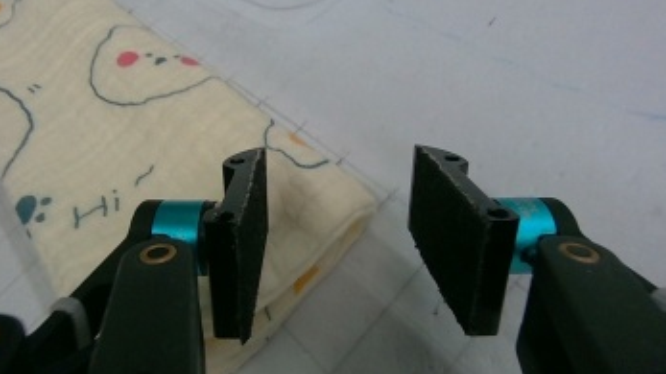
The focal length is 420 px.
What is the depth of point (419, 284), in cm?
10.8
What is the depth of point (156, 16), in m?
0.191
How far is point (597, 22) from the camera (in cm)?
13.1
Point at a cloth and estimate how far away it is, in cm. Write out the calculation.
Location: (104, 123)
Edges: (28, 231), (169, 44)
Apparent span = √((169 − 28)² + (231 − 44)²) = 234 px
True span ≈ 7.5 cm
Distance = focal length × true span ÷ apparent span = 420 × 7.5 ÷ 234 = 13.5 cm
